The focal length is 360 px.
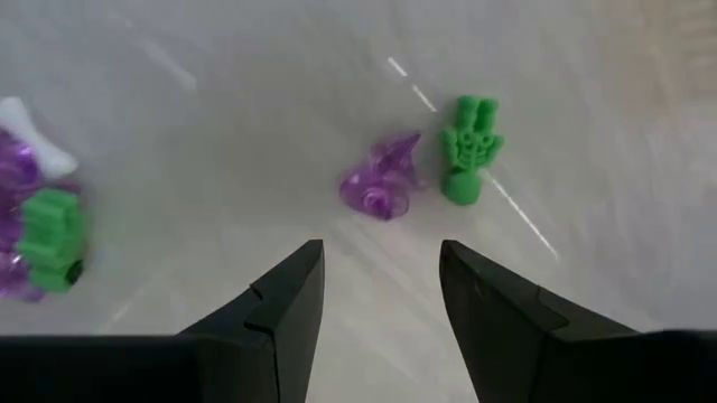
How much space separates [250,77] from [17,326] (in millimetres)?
120

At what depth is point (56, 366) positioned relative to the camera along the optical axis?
0.109 feet

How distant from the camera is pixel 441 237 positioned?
131 mm

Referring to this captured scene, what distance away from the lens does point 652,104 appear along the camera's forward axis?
0.12 meters

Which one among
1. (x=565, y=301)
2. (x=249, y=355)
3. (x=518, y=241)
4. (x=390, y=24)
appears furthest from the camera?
(x=518, y=241)

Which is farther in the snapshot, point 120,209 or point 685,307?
point 685,307

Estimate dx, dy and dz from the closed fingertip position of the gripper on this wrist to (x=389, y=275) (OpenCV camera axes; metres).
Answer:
(0.001, 0.010, 0.025)

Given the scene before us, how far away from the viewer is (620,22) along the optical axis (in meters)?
0.11

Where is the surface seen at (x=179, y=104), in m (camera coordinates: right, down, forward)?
(-0.053, -0.028, 0.109)

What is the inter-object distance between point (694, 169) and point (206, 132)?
0.17 metres

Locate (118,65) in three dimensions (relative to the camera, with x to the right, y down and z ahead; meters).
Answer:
(-0.069, -0.038, 0.104)

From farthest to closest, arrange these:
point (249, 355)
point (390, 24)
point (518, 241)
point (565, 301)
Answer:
point (518, 241), point (390, 24), point (565, 301), point (249, 355)

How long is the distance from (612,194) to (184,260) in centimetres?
15.5

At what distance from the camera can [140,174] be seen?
11.4cm

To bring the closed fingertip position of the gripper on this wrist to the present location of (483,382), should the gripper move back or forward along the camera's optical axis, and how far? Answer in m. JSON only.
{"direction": "back", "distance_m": 0.028}

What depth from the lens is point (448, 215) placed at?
0.13 m

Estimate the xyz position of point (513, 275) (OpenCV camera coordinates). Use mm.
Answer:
(36, 18, 82)

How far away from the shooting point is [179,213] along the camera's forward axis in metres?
0.12

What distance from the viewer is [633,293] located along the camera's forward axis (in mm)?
147

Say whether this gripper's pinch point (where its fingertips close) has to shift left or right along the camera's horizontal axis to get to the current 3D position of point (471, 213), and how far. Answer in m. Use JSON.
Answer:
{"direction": "right", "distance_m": 0.030}

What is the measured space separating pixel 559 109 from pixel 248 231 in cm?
11.2

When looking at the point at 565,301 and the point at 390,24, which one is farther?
the point at 390,24

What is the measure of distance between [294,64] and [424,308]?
0.324 ft

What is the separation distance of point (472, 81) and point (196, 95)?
0.279 feet

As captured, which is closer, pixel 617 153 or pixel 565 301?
pixel 565 301

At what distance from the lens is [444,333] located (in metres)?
0.14

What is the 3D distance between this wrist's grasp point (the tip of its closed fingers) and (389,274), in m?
0.03
